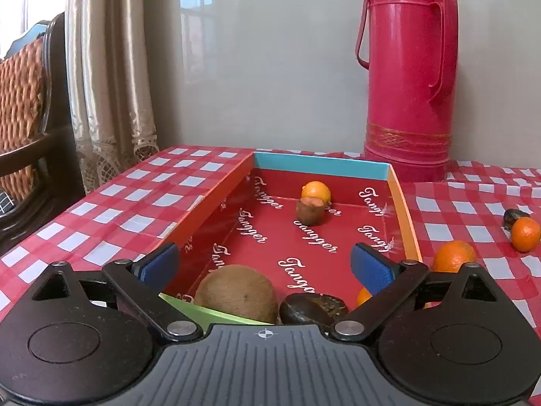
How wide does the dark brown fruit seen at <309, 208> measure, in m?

It's about 0.029 m across.

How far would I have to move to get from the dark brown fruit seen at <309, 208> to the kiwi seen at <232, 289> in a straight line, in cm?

Around 14.7 cm.

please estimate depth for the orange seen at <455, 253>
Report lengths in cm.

Somewhere near 18.8 cm.

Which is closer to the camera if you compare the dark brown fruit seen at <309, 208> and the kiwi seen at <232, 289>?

The kiwi is nearer.

